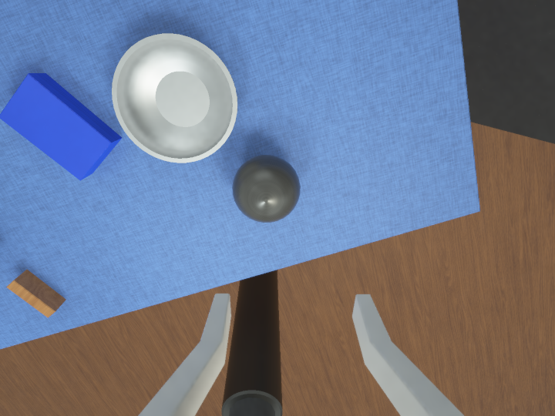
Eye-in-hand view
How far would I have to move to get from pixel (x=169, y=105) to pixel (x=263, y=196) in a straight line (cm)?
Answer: 14 cm
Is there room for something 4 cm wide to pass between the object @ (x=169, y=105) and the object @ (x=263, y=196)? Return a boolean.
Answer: false
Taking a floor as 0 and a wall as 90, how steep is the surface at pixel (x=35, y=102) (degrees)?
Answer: 0 degrees
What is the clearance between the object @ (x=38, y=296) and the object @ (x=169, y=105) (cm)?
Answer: 24 cm
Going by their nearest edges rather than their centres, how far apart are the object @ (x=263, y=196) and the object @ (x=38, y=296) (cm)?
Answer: 27 cm
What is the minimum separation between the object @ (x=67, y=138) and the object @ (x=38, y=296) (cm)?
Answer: 16 cm
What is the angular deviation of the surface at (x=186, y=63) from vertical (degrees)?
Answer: 64 degrees
